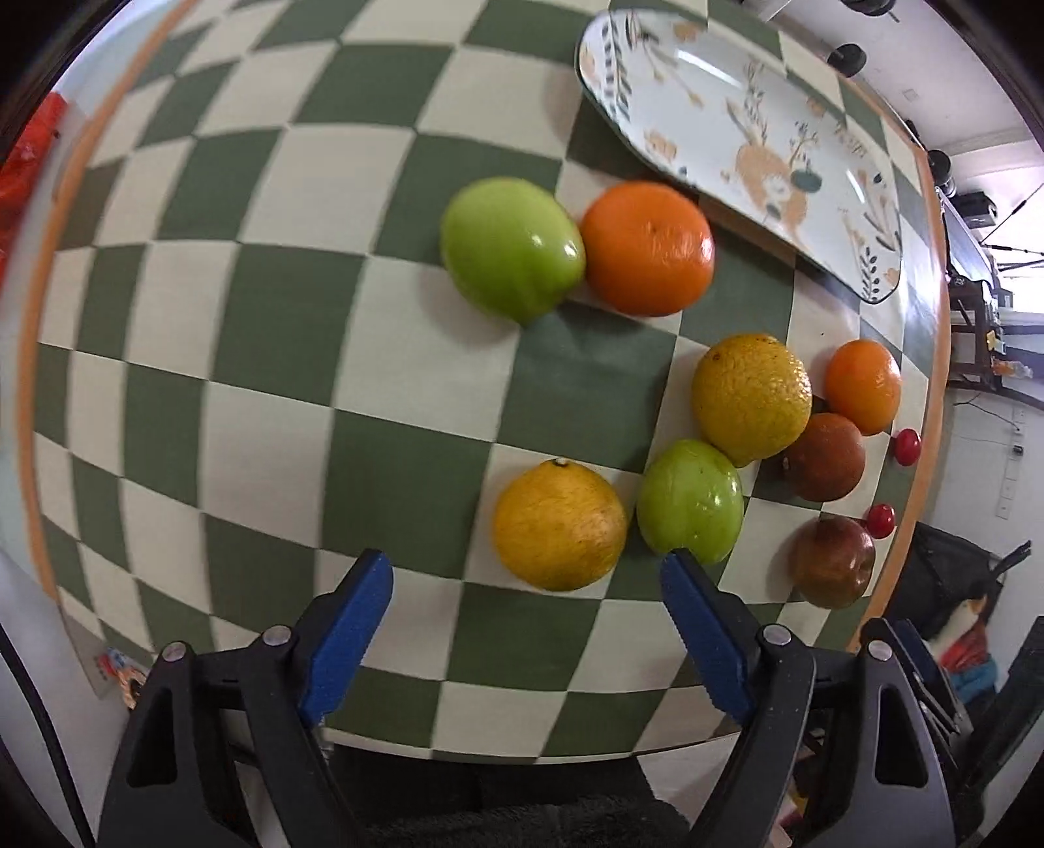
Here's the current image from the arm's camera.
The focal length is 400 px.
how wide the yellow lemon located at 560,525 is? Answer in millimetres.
Close to 56 mm.

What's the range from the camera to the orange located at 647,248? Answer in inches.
That's 5.4 in.

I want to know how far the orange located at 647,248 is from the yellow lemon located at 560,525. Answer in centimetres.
approx 11.2 cm

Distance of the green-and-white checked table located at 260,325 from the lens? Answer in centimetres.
The green-and-white checked table located at 260,325 sits about 15.4 cm away.

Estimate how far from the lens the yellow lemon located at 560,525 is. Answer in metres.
About 0.149 m from the camera.

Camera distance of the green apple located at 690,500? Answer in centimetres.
16.2 cm from the camera.

